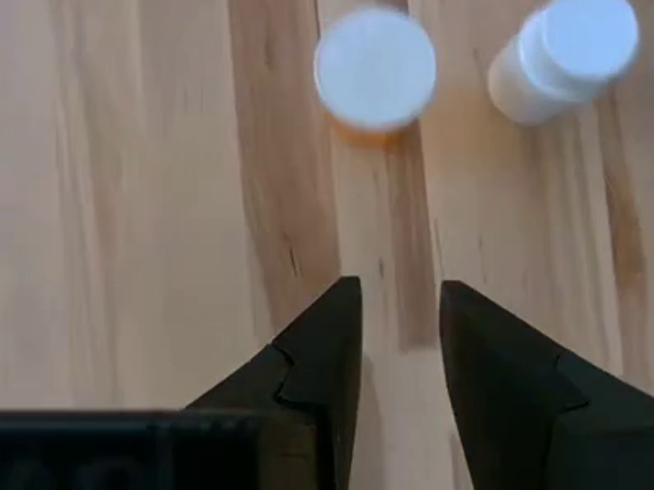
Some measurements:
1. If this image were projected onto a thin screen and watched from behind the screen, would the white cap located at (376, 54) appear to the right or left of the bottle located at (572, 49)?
right
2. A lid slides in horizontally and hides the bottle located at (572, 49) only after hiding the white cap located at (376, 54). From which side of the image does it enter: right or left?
left
